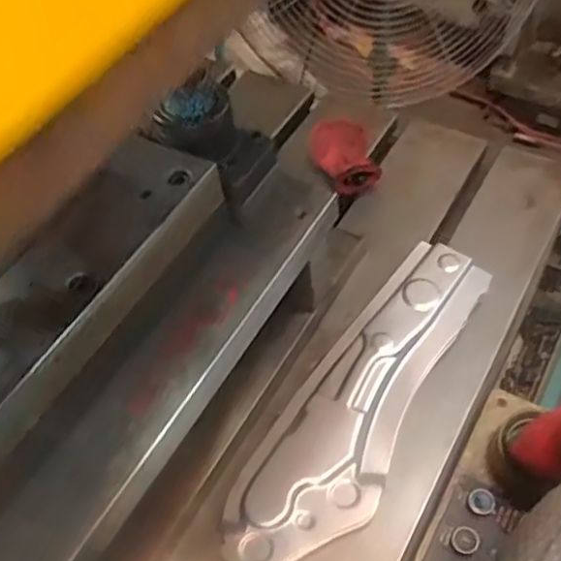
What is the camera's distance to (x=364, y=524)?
574 millimetres

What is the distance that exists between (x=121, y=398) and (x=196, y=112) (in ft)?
0.853

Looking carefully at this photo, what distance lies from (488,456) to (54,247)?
47.1 cm

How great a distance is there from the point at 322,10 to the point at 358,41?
25.7 centimetres

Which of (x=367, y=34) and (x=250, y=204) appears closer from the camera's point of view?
(x=250, y=204)

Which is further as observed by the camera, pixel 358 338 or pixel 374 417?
pixel 358 338

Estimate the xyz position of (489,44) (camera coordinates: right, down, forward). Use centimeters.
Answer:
(82.2, -89.1, 264.0)

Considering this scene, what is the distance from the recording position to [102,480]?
517 millimetres

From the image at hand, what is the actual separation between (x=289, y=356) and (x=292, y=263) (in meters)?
0.112

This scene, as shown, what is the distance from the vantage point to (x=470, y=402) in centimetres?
66.0

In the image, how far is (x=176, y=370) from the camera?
560 mm

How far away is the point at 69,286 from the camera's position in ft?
1.748

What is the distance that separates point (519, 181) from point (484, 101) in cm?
203.9

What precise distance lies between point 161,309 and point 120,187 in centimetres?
11.7

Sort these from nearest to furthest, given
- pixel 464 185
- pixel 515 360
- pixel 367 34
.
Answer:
pixel 464 185 → pixel 515 360 → pixel 367 34

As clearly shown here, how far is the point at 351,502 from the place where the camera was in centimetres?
58.2

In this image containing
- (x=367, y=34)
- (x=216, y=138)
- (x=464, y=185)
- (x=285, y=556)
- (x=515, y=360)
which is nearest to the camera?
(x=285, y=556)

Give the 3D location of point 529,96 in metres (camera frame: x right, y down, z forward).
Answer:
(1.016, -0.725, 2.696)

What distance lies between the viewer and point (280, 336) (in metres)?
0.709

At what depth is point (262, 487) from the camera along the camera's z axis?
23.62 inches

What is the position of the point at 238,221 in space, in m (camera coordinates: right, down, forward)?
(-0.037, -0.050, 0.633)

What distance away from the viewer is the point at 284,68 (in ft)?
9.069

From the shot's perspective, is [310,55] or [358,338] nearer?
[358,338]
